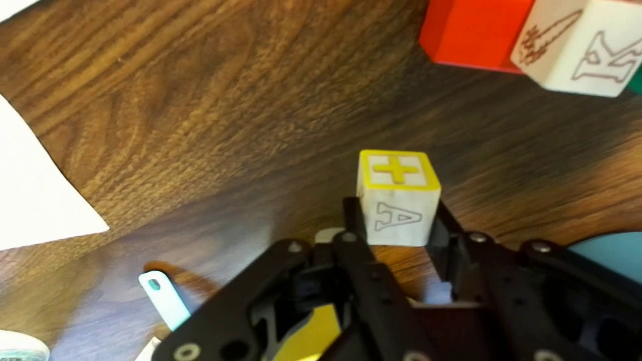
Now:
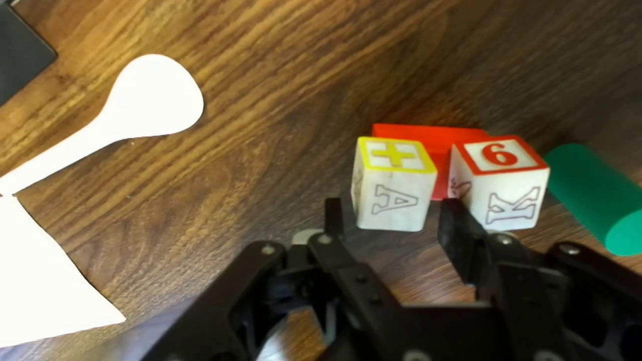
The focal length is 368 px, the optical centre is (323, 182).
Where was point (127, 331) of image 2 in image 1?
[110, 243]
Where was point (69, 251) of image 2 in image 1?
[40, 135]
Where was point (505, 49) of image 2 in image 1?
out of view
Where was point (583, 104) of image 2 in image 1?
out of view
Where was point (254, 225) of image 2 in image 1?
[274, 111]
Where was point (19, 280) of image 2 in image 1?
out of view
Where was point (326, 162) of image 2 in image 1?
[372, 27]
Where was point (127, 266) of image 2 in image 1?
[114, 159]
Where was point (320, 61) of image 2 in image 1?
out of view
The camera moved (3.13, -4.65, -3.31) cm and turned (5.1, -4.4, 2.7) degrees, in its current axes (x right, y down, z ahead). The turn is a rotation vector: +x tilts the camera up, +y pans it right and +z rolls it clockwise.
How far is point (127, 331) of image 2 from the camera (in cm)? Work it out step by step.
Match in image 1: (110, 243)
Lens distortion: small
Corrected for the turn = (110, 243) rotated by (-5.1, 4.4, -2.7) degrees = (146, 283)
Shift in y = 283 - 331 = -48 px
Pixels from centre = 283 - 182 = 101 px
Depth = (focal length * move down - pixels from centre * move ahead) / shift = (368 * (-4.65) - 101 * (-3.31)) / (-48) = (-1711.2 - (-334.31)) / (-48) = -1376.89 / (-48) = 28.7 cm
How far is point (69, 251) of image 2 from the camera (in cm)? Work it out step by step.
Match in image 1: (40, 135)
Lens distortion: small
Corrected for the turn = (40, 135) rotated by (-5.1, 4.4, -2.7) degrees = (83, 182)
Shift in y = 182 - 251 = -69 px
Pixels from centre = 182 - 182 = 0 px
Depth = (focal length * move down - pixels from centre * move ahead) / shift = (368 * (-4.65) - 0 * (-3.31)) / (-69) = (-1711.2 - 0) / (-69) = -1711.2 / (-69) = 24.8 cm
